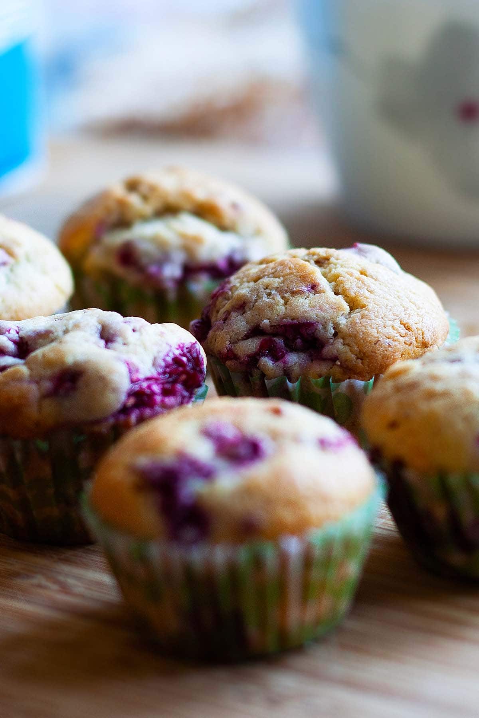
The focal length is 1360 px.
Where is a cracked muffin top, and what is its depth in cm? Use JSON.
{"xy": [230, 474], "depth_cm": 32.6}
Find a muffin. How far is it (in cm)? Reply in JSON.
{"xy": [236, 525], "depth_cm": 32.0}
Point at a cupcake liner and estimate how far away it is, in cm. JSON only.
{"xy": [239, 587], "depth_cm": 32.6}
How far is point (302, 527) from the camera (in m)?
0.324
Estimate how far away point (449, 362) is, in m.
0.376
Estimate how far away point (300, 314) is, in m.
0.421
